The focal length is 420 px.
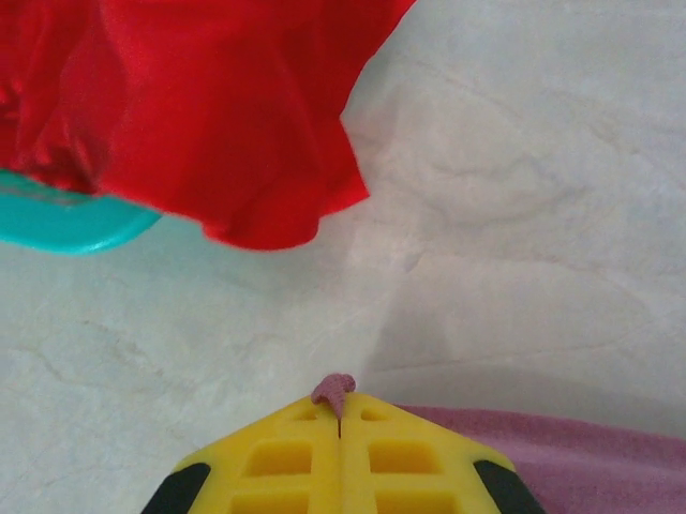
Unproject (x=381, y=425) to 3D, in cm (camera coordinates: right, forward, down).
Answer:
(0.8, 7.4, 3.0)

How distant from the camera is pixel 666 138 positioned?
18.5 cm

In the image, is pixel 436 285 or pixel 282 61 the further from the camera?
pixel 436 285

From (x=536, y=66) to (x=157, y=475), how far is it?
26.7cm

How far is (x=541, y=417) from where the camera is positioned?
172 mm

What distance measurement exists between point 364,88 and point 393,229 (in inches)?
2.99

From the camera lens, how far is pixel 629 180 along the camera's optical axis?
185mm

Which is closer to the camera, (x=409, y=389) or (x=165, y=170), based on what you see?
(x=165, y=170)

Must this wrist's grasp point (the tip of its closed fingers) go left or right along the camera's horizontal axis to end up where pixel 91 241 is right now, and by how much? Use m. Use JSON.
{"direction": "left", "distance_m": 0.062}

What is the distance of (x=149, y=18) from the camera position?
108 mm

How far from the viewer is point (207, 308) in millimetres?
207

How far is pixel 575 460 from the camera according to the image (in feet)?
0.546

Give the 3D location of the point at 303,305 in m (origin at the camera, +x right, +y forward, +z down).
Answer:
(-0.016, 0.199, 0.022)

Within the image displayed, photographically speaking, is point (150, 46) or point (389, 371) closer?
point (150, 46)

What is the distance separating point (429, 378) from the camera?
18.4 centimetres

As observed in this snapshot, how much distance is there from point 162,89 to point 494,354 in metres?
0.160

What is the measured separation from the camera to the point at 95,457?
203 mm

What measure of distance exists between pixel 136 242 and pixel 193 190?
0.452ft

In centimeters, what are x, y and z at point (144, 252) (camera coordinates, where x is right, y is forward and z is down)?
(-10.1, 21.9, -0.3)

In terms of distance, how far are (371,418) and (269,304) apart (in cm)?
12.9

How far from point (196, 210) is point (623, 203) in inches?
7.08

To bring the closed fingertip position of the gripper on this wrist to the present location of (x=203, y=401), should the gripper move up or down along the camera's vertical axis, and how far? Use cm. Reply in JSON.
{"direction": "down", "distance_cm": 3.3}

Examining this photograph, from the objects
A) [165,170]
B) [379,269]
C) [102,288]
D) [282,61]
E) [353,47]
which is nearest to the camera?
[165,170]

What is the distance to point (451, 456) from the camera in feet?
0.211

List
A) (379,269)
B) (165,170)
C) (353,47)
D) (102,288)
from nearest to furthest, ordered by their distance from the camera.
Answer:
(165,170) → (353,47) → (379,269) → (102,288)

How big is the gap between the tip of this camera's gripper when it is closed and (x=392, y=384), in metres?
0.099

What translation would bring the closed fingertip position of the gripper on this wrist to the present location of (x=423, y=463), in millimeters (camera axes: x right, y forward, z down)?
(14, -22, 0)
